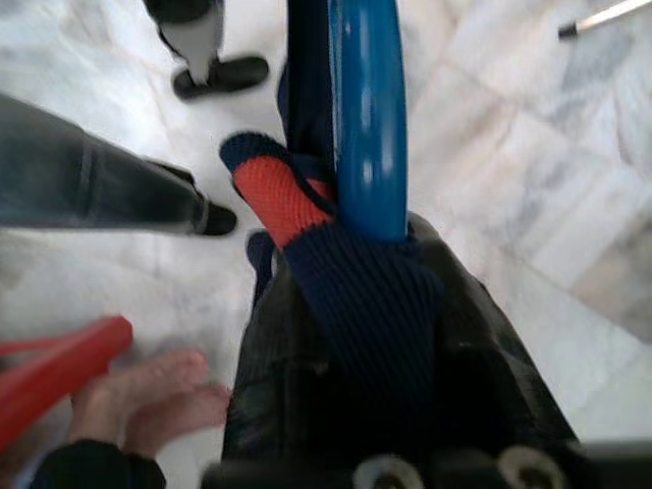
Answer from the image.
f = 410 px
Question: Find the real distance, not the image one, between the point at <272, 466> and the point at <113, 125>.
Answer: Around 91.2 centimetres, point to point.

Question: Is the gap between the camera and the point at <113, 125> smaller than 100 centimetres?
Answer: yes

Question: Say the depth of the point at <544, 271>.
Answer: It's about 90.5 centimetres away.

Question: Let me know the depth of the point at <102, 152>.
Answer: Roughly 30.8 centimetres from the viewpoint.

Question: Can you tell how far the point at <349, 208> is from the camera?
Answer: The camera is 6.5 centimetres from the point at <349, 208>.

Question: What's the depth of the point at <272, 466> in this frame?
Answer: Close to 5.8 centimetres.

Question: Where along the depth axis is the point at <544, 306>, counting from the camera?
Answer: It's 90.8 centimetres away.

